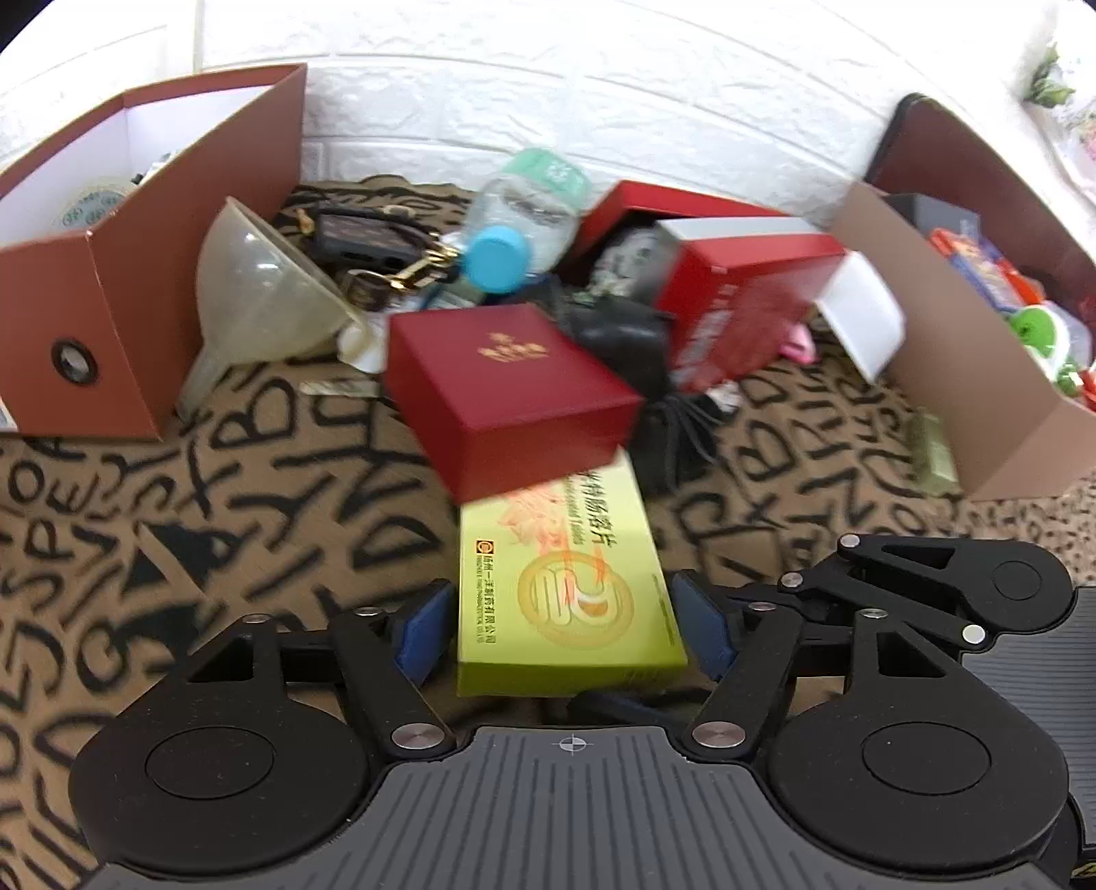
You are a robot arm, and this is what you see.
Operator: How far do you reckon the blue cap near x=496, y=260 is from the letter-patterned bench near x=206, y=521?
Robot: Straight line: 166 mm.
Operator: Ignore everything else; how wide is the dark red gift box near x=507, y=389?
Robot: Approximately 73 mm.
Operator: If I drew a straight line from the yellow-green flat box near x=569, y=589 to the bright red carton near x=740, y=300, how long would it be?
Robot: approx 144 mm
Operator: I need to know which is nearer the camera, the dark red gift box near x=507, y=389 or the bright red carton near x=740, y=300.
Robot: Looks like the dark red gift box.
